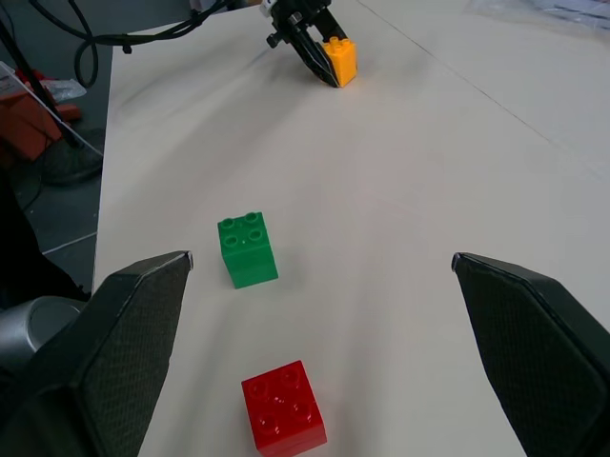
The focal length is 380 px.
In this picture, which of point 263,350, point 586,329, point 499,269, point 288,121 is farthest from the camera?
point 288,121

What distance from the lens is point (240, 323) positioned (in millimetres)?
240

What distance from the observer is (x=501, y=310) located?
0.261 ft

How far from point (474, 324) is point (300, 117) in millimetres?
344

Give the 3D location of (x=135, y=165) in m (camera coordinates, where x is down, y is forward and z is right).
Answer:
(-0.065, 0.383, -0.168)

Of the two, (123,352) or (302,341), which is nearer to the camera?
(123,352)

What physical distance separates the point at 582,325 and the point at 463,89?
1.336 feet

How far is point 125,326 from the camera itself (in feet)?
0.21

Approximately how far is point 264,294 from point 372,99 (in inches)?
10.47

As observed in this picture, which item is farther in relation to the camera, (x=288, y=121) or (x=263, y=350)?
(x=288, y=121)

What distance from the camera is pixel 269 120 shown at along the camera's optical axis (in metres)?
0.41

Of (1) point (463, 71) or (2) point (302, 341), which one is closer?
(2) point (302, 341)

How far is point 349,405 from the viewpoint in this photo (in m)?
0.20

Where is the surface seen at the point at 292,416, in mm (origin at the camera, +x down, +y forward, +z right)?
(82, 163, -3)

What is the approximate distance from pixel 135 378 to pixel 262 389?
0.12m

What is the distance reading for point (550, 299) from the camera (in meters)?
0.07

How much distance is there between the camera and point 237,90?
0.46 m

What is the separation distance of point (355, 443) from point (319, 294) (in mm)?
89

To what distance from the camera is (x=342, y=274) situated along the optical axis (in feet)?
0.84

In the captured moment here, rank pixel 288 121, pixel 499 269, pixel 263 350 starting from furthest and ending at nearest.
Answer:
1. pixel 288 121
2. pixel 263 350
3. pixel 499 269

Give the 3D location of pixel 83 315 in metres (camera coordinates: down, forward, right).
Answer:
(0.015, 0.064, -0.037)

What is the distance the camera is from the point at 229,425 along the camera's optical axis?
19.9cm

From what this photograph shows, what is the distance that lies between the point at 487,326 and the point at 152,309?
0.243ft
